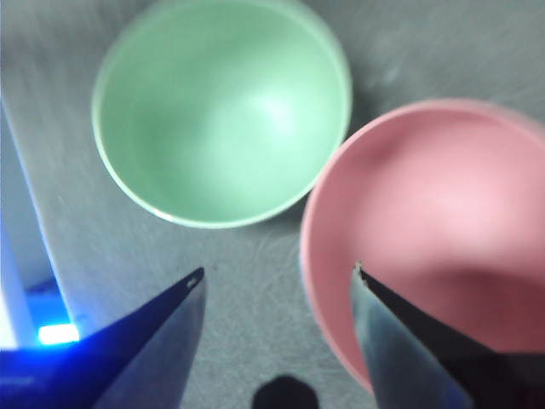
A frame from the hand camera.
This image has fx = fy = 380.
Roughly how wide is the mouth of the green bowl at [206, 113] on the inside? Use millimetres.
142

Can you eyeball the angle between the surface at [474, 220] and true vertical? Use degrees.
42

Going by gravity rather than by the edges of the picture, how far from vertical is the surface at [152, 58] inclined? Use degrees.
25

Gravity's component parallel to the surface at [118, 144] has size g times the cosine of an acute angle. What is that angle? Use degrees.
25

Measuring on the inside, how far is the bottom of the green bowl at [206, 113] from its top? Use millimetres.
61

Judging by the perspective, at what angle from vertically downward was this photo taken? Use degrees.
12

